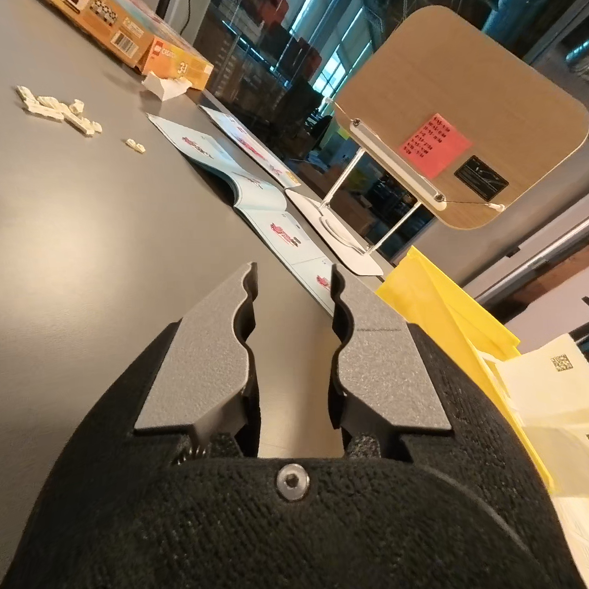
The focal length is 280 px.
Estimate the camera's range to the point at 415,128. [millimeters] 455 mm, roughly.
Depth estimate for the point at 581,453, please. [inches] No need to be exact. Depth: 7 in.
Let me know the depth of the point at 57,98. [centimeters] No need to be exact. About 26 cm.
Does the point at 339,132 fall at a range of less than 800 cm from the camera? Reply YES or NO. YES
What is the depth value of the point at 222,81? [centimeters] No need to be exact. Its depth is about 338 cm.
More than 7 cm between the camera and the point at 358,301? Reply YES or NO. YES
